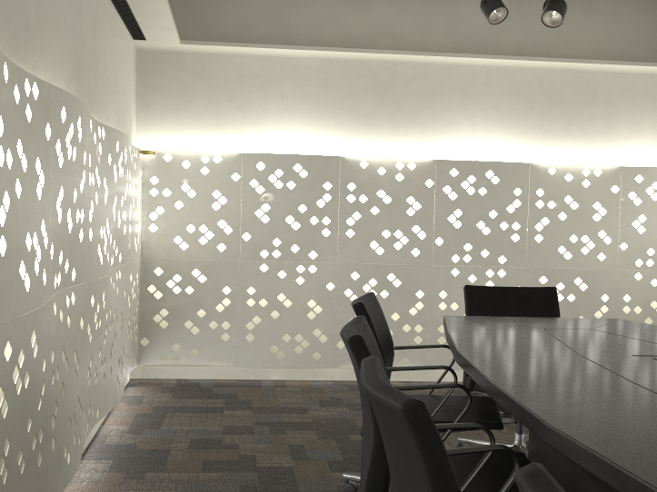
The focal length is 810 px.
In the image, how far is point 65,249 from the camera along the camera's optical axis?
2722mm

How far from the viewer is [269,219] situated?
502 centimetres

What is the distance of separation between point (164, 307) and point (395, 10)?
2.34 metres

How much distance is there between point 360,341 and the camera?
1893 millimetres

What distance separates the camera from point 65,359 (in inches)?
118

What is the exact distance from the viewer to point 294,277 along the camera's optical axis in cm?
493

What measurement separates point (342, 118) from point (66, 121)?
2.68 meters

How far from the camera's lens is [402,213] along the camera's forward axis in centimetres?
498

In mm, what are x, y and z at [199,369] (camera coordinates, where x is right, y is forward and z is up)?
(-807, 5011, -769)

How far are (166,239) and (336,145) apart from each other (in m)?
1.20

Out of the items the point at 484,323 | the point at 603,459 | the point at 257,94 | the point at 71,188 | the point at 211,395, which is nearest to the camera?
the point at 603,459

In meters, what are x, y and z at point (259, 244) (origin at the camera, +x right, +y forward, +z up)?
(-0.42, 4.89, 0.01)

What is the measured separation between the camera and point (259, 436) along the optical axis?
3.76 metres

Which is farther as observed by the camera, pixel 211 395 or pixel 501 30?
pixel 501 30

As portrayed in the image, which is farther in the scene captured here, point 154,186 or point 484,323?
point 154,186

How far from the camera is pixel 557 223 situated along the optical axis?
5.09 metres

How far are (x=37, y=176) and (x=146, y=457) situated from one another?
5.06 feet

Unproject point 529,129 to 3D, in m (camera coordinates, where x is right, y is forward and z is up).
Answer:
(1.28, 5.19, 0.75)

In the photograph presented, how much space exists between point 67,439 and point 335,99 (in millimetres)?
2971

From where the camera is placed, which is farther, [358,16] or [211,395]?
[358,16]

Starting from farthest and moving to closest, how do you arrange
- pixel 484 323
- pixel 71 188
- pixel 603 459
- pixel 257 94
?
pixel 257 94
pixel 484 323
pixel 71 188
pixel 603 459

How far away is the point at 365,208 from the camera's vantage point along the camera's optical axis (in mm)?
4950

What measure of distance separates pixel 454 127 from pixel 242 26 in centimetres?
147
